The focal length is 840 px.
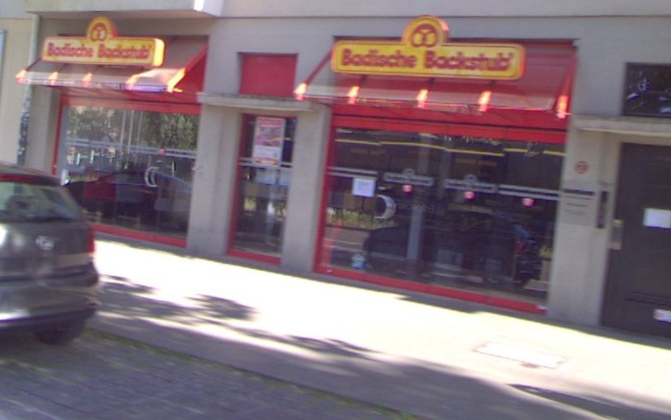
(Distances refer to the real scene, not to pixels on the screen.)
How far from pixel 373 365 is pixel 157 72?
24.6 feet

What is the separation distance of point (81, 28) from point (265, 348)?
9.27 meters

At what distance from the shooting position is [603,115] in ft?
33.8

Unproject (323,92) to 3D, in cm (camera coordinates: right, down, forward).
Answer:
(-18, -164, 1223)

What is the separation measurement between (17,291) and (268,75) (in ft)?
25.5

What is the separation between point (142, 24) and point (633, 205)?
8313 mm

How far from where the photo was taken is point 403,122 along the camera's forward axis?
1185cm

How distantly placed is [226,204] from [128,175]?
15.3 feet

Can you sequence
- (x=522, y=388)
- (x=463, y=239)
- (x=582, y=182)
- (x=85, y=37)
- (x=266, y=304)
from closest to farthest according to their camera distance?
(x=522, y=388) < (x=266, y=304) < (x=582, y=182) < (x=85, y=37) < (x=463, y=239)

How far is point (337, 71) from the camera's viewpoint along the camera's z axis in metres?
11.4

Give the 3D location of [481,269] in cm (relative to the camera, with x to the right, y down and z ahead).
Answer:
(268, 106, 1565)

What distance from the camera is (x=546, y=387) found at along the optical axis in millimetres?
7197

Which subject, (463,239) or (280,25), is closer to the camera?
(280,25)

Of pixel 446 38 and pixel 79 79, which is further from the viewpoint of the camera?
pixel 79 79

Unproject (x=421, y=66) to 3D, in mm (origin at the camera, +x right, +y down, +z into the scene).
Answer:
(1078, -1750, 10773)

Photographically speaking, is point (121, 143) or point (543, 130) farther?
point (121, 143)

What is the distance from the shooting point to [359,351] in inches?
310

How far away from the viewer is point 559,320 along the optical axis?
34.4ft

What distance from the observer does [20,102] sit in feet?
50.7

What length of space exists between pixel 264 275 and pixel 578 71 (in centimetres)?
491

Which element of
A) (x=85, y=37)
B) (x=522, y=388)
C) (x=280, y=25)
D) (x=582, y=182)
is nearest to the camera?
(x=522, y=388)

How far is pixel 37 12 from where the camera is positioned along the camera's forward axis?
14384mm

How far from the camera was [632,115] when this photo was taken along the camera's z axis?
11835 mm
